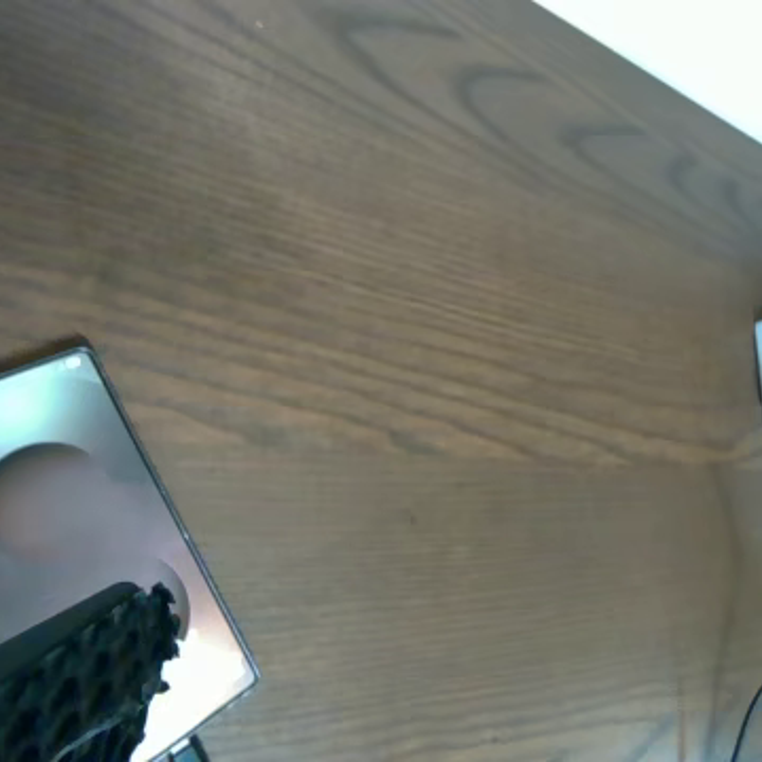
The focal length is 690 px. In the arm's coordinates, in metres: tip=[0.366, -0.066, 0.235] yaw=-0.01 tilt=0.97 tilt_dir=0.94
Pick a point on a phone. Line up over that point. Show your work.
Phone: at (15, 462)
Spot straight below the gripper: (88, 586)
Gap right in the picture ≈ -0.033 m
Gap up in the picture ≈ 0.045 m
Picture right, in the arm's axes = (cos(yaw), sin(yaw)) = (cos(-0.01), sin(-0.01)) = (1.000, -0.010)
Picture up, in the arm's axes = (-sin(yaw), cos(yaw)) = (0.010, 1.000)
Move = gap right * picture right + gap up * picture up = -0.033 * (1.000, -0.010) + 0.045 * (0.010, 1.000) = (-0.033, 0.045) m
Goal = tip + move = (0.366, -0.066) + (-0.033, 0.045) = (0.333, -0.021) m
Distance to move = sqrt((-0.033)^2 + 0.045^2) = 0.056 m
Lined up to begin with (within 0.02 m)? 0.056 >= 0.02, so no
